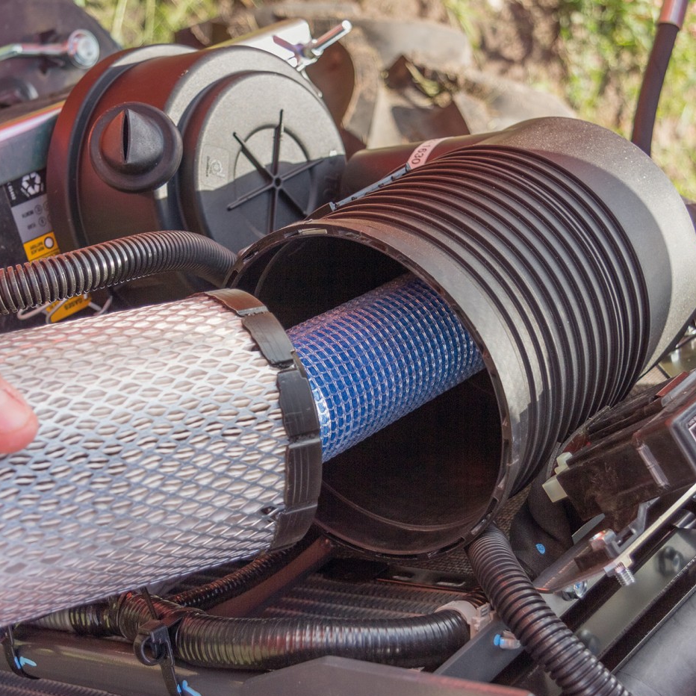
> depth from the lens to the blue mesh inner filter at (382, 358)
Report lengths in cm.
64.9 cm
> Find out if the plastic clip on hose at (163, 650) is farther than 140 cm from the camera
No
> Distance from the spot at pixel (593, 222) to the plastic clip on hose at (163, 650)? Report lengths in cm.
25.5 cm
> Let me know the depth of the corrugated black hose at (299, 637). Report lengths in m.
0.595 m
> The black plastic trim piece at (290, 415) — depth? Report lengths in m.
0.574 m
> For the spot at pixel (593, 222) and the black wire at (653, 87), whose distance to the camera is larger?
The black wire at (653, 87)
